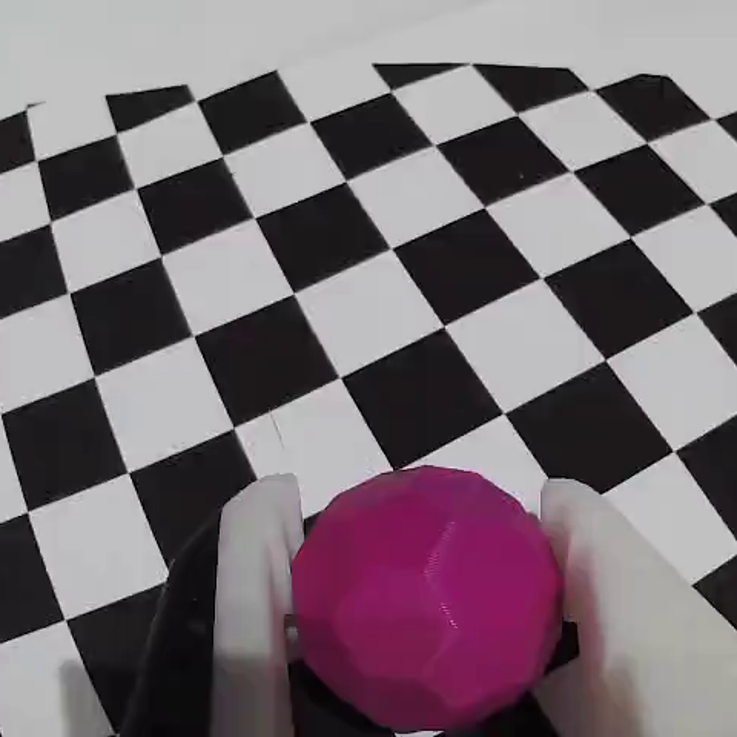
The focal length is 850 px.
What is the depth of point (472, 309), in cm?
14.8
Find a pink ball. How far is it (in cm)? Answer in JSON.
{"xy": [429, 596], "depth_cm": 9.0}
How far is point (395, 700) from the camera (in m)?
0.091
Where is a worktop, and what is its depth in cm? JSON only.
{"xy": [419, 275], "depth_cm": 15.1}
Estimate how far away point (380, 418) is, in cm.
13.7
